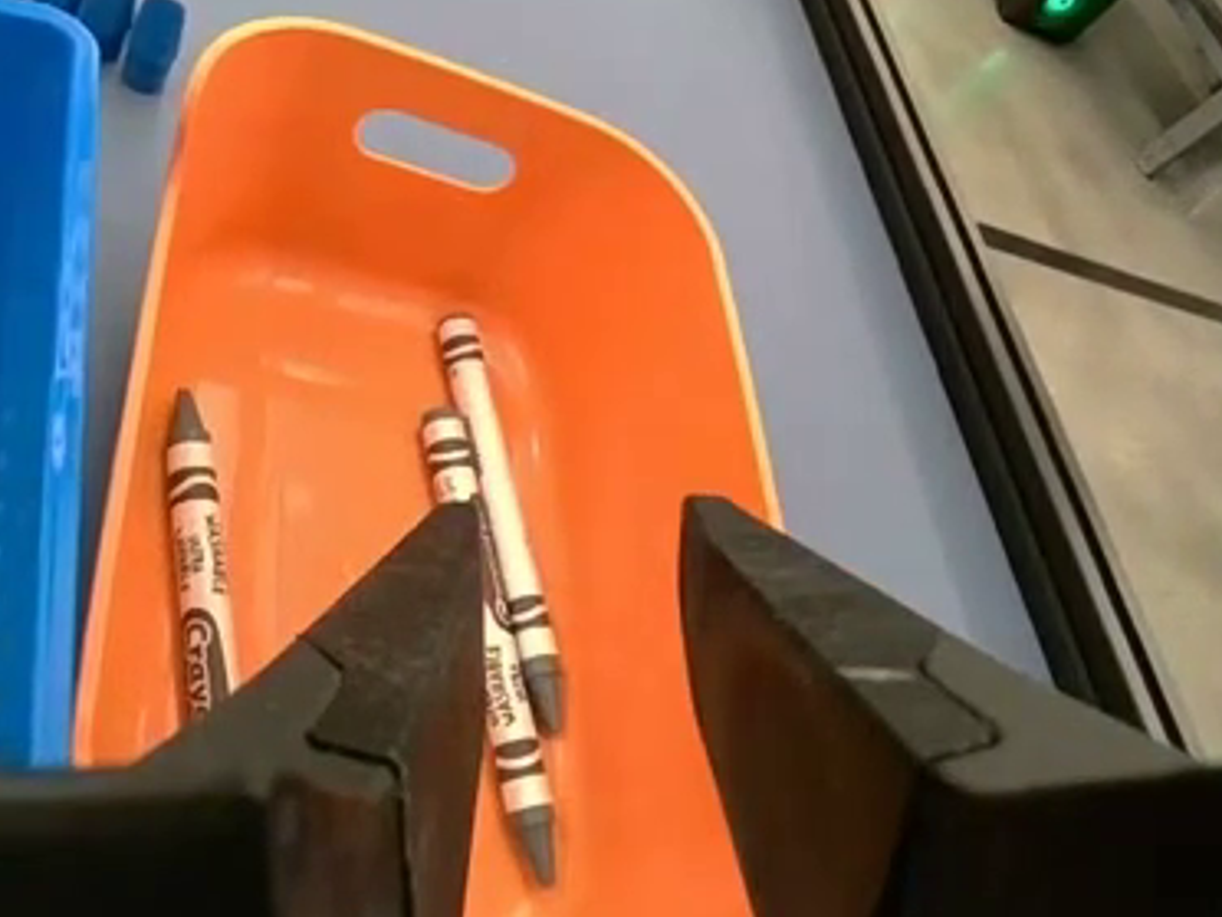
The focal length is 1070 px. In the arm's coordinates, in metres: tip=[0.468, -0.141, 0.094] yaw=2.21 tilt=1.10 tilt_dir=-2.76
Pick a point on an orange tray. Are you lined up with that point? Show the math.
Orange tray: at (294, 139)
Where the gripper would land, going straight down: (284, 815)
Gap right in the image ≈ -0.025 m
Gap up in the image ≈ 0.110 m
Image right, in the arm's axes = (cos(yaw), sin(yaw)) = (cos(2.21), sin(2.21)) = (-0.597, 0.803)
Image up, in the arm's axes = (-sin(yaw), cos(yaw)) = (-0.803, -0.597)
Move = gap right × image right + gap up × image up = -0.025 × (-0.597, 0.803) + 0.110 × (-0.803, -0.597) = (-0.073, -0.086) m
New position = tip + move = (0.468, -0.141) + (-0.073, -0.086) = (0.395, -0.227) m
Length of the move = √((-0.073)² + (-0.086)²) = 0.113 m
Lined up (within 0.02 m)? 0.113 ≥ 0.02, so no
